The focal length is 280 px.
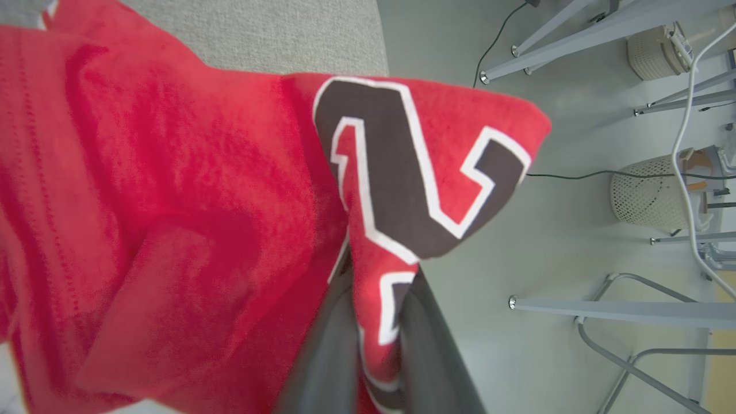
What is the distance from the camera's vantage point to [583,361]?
0.954m

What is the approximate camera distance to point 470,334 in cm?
79.2

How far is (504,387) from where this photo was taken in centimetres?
81.3

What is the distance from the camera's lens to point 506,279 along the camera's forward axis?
33.30 inches

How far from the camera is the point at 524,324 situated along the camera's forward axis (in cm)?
85.4
